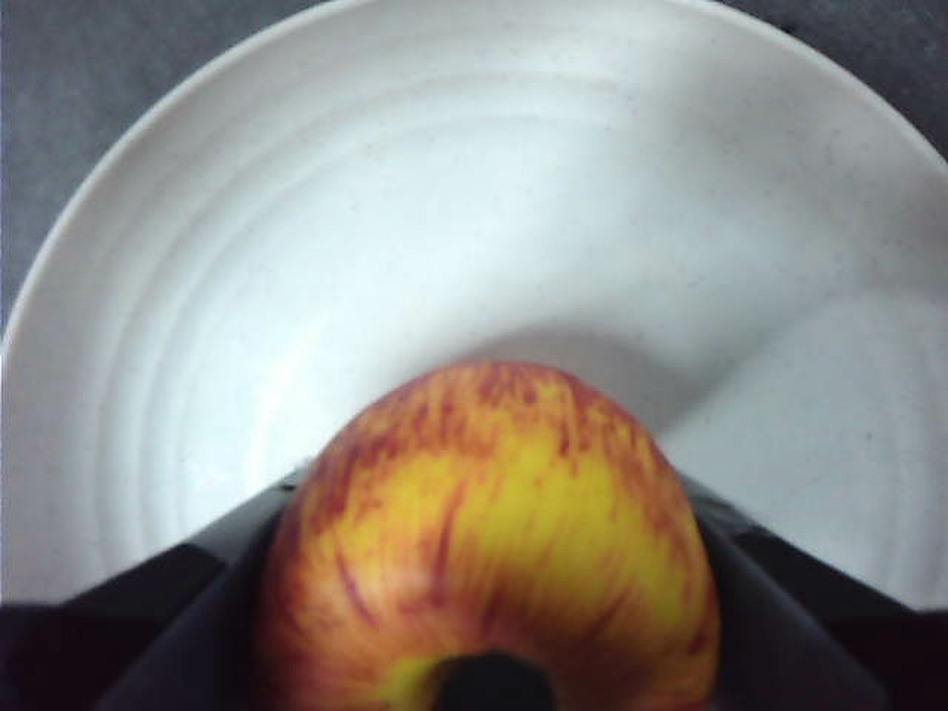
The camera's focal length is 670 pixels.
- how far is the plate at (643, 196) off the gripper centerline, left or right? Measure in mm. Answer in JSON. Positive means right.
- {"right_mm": 30}
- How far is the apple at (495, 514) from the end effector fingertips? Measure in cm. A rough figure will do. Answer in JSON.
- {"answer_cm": 6}
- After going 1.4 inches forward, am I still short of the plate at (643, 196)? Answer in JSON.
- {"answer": false}
